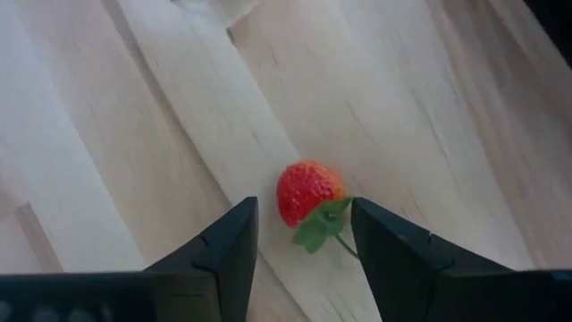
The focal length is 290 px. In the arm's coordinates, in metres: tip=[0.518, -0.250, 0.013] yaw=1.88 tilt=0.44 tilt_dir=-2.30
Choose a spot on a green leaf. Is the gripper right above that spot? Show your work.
Green leaf: at (313, 229)
Spot straight below the gripper: (313, 207)
Gap right in the image ~ -0.001 m
Gap up in the image ~ -0.009 m
Image right, in the arm's axes = (cos(yaw), sin(yaw)) = (cos(1.88), sin(1.88)) = (-0.304, 0.953)
Image up, in the arm's axes = (-sin(yaw), cos(yaw)) = (-0.953, -0.304)
Move = gap right * image right + gap up * image up = -0.001 * (-0.304, 0.953) + (-0.009) * (-0.953, -0.304) = (0.009, 0.002) m
Goal = tip + move = (0.518, -0.250) + (0.009, 0.002) = (0.527, -0.248) m
Distance to move = sqrt(0.009**2 + 0.002**2) = 0.009 m
Lined up (within 0.02 m)? 0.009 < 0.02, so yes
